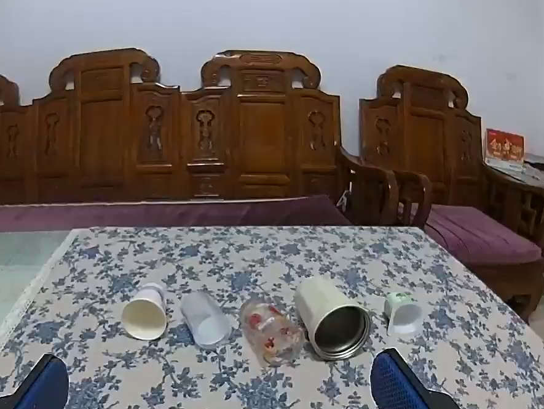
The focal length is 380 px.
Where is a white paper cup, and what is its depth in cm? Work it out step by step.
Pixel: (146, 314)
Edges: (122, 311), (166, 311)
Size in pixels = 166 - 122 = 44 px
Real size ~ 6.8 cm
Distance = focal length * real size / size in pixels = 380 * 6.8 / 44 = 58.7 cm
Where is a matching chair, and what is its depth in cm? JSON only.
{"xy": [467, 199], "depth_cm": 158.6}
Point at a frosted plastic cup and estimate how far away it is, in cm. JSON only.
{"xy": [204, 321], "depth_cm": 57.8}
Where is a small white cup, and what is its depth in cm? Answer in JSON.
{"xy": [402, 313], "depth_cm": 55.8}
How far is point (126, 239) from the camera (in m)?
0.919
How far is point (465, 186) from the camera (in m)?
1.579
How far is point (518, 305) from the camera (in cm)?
119.4
